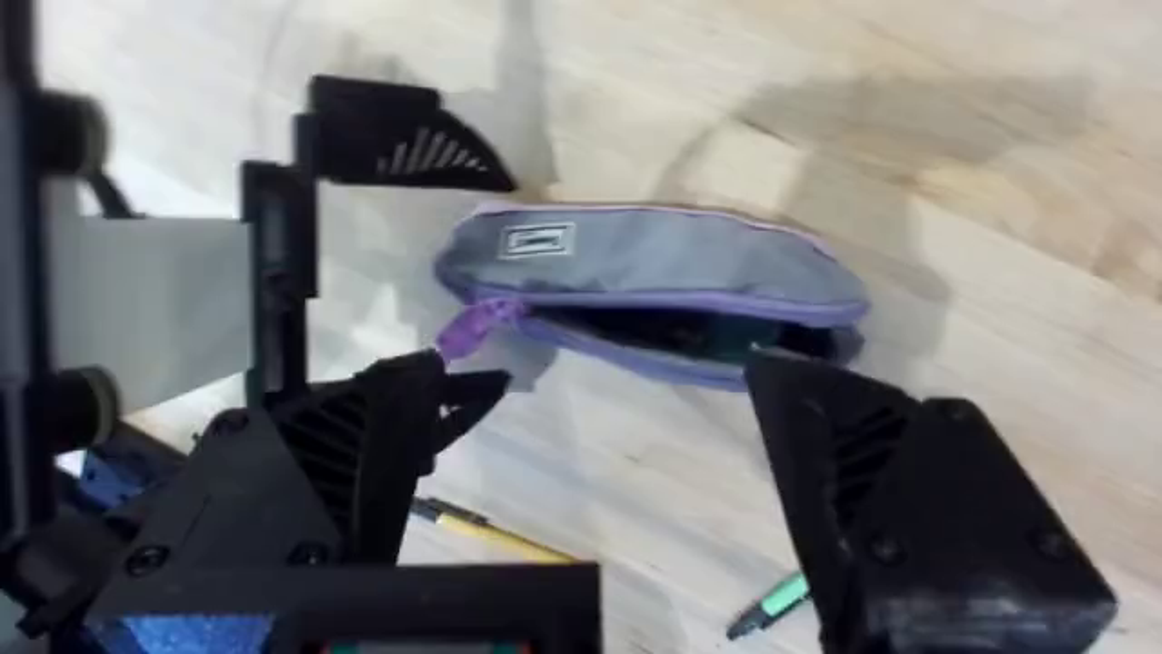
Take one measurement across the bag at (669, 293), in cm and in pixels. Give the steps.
True size ≈ 20.6 cm
Edge pixels: (434, 268), (860, 315)
Apparent size = √((860 - 434)² + (315 - 268)²) = 429 px
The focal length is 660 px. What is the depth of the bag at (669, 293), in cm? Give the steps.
Distance = focal length · true size / apparent size = 660 · 20.6 / 429 = 31.7 cm
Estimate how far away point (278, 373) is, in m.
0.256
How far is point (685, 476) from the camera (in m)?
0.416
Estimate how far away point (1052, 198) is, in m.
0.334
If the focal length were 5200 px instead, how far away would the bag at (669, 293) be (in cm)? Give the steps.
Distance = focal length · true size / apparent size = 5200 · 20.6 / 429 = 249.7 cm
